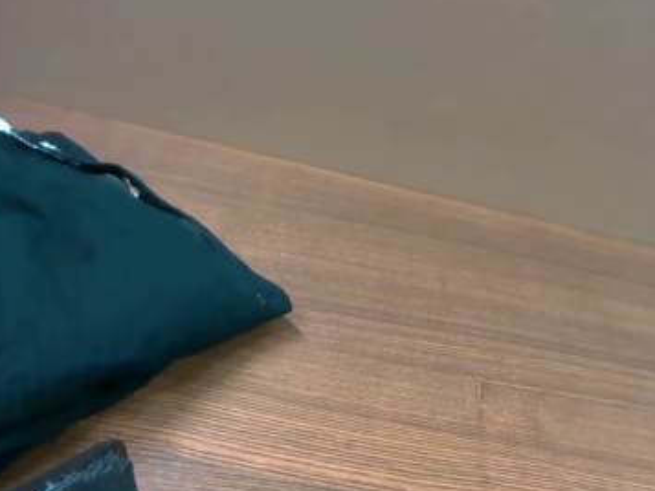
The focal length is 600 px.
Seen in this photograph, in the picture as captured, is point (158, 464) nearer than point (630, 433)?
Yes

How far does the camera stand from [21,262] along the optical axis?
303 mm

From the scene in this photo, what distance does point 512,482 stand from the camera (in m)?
0.305

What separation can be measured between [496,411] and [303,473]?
0.127 metres

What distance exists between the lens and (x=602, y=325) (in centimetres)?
45.1

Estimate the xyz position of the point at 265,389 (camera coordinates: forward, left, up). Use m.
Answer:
(0.341, 0.033, -0.081)

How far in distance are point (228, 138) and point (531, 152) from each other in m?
0.301

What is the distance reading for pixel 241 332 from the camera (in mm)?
357

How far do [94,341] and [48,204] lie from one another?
0.310 ft

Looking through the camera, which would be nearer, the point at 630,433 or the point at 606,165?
the point at 630,433

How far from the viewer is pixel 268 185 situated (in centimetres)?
55.9

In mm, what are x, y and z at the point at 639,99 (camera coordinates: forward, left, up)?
(523, -292, 138)

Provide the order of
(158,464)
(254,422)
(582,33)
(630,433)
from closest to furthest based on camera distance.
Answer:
(158,464), (254,422), (630,433), (582,33)

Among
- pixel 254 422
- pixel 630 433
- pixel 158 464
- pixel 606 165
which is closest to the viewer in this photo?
pixel 158 464

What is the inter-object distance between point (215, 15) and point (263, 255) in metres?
0.242

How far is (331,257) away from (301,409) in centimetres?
16.4

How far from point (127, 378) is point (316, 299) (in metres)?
0.153

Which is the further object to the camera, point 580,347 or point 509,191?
point 509,191

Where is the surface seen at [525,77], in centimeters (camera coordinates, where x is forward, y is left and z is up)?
(53.4, -18.3, 15.6)

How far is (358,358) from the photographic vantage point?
0.375m

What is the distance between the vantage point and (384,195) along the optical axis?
0.586 metres

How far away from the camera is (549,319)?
0.444 metres

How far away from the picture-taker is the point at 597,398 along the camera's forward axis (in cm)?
37.2
